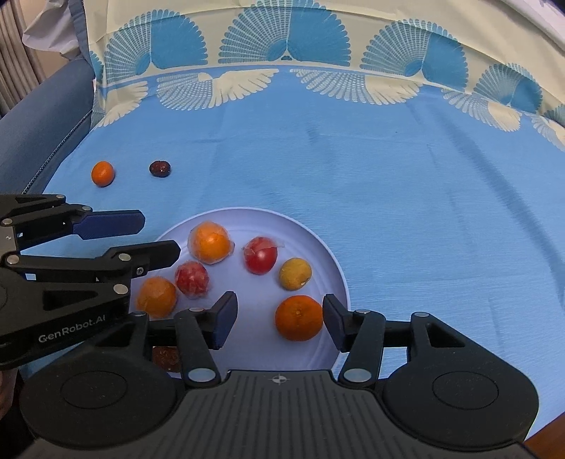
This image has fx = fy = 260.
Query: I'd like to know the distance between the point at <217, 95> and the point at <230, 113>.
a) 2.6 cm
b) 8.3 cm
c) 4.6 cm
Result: b) 8.3 cm
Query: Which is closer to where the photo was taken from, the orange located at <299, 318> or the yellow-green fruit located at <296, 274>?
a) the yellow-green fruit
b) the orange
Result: b) the orange
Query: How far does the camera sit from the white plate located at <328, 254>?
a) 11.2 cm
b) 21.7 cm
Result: b) 21.7 cm
